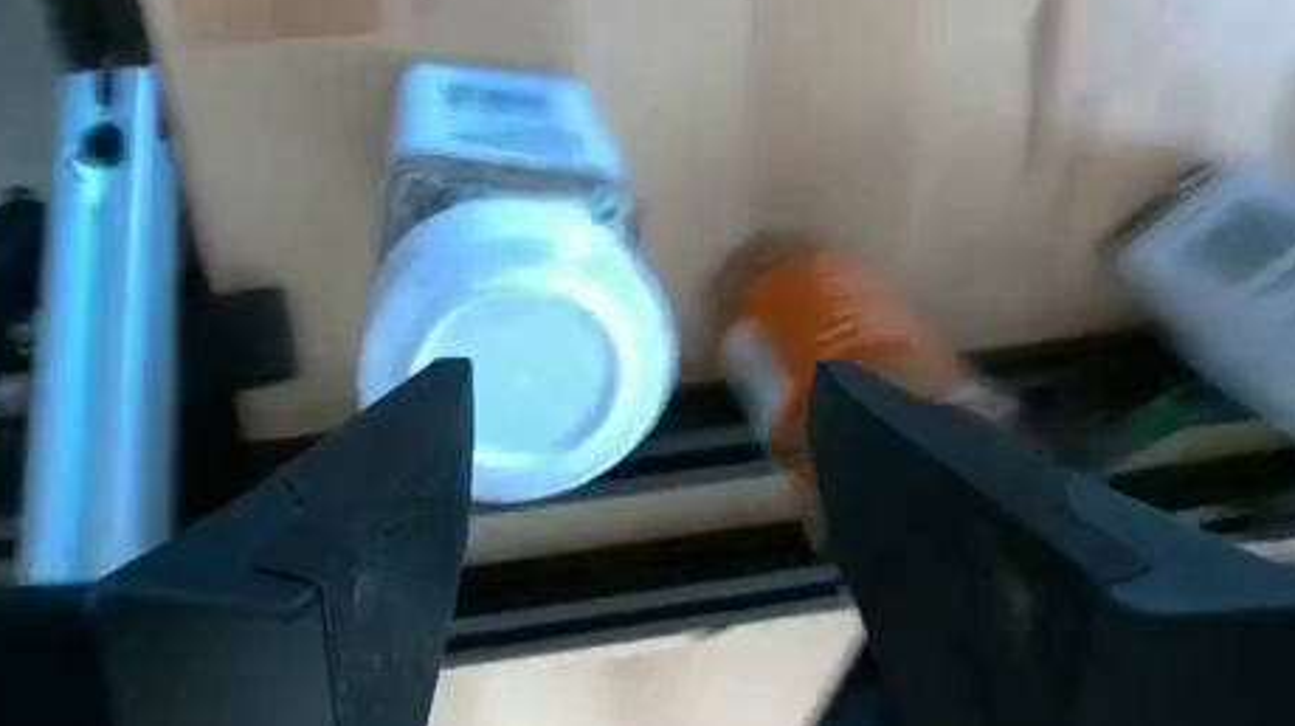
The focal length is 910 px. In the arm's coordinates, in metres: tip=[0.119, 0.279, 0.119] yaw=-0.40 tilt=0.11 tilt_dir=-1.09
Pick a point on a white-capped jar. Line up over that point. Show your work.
White-capped jar: at (513, 333)
Going straight down, the gripper lands at: (624, 307)
Gap right in the image ~ -0.016 m
Gap up in the image ~ -0.005 m
Image right, in the arm's axes = (cos(yaw), sin(yaw)) = (cos(-0.40), sin(-0.40)) = (0.921, -0.389)
Image up, in the arm's axes = (-sin(yaw), cos(yaw)) = (0.389, 0.921)
Move = gap right * image right + gap up * image up = -0.016 * (0.921, -0.389) + (-0.005) * (0.389, 0.921) = (-0.017, 0.002) m
Goal = tip + move = (0.119, 0.279) + (-0.017, 0.002) = (0.102, 0.281) m
Length of the move = sqrt((-0.017)**2 + 0.002**2) = 0.017 m
Lined up before moving (within 0.02 m)? 0.017 < 0.02, so yes
